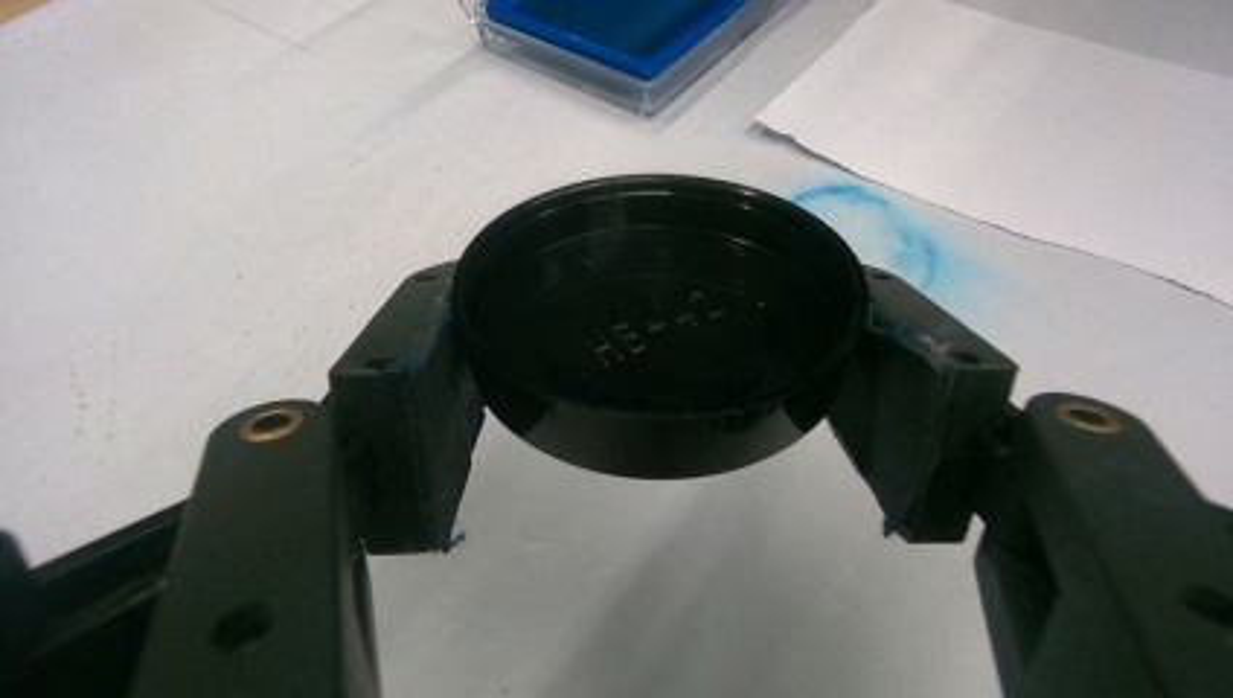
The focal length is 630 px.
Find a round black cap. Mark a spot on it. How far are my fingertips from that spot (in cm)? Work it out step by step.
Where the fingertips would meet: at (644, 322), depth ≈ 10.8 cm
Round black cap: at (661, 327), depth ≈ 9.6 cm
Forward = object depth - fingertip depth = 9.6 - 10.8 = -1.2 cm
Right of the fingertips ≈ 0.2 cm
Down from the fingertips ≈ 0.1 cm
Distance = √(forward² + right² + down²) = √((-1.2)² + 0.2² + 0.1²) = 1.2 cm
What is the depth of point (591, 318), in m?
0.10
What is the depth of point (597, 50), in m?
0.22
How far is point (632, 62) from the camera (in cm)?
21.6
